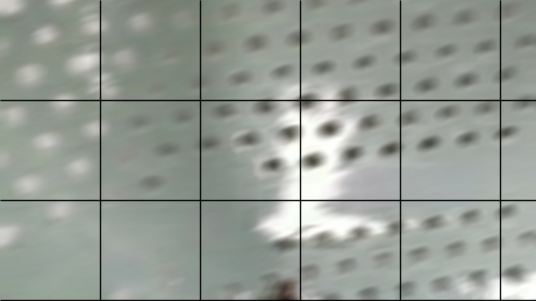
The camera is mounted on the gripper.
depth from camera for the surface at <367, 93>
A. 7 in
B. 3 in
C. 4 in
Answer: A
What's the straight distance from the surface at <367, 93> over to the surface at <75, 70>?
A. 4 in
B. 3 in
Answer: B
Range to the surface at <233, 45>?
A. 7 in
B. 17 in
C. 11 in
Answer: A
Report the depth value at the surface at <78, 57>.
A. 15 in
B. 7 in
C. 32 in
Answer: B
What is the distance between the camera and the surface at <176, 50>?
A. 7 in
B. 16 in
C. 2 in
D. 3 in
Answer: A
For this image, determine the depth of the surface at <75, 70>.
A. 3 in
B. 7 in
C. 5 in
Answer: B
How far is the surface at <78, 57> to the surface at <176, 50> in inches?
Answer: 1 in
